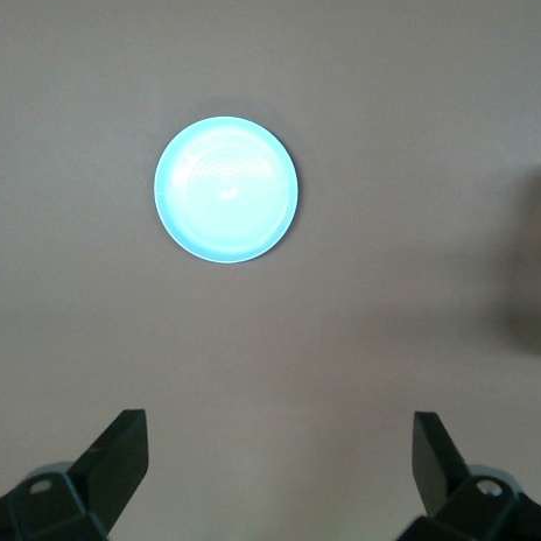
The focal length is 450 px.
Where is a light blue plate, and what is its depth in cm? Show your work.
Position in the image: (225, 182)
Edges: (174, 137), (277, 240)
Size in the image = √((277 - 174)² + (240 - 137)²) = 146 px
Physical size ≈ 18.5 cm
Distance = focal length · physical size / size in the image = 450 · 18.5 / 146 = 57.0 cm
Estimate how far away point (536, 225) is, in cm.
58.7
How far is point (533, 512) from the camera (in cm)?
10.3
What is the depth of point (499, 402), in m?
0.625
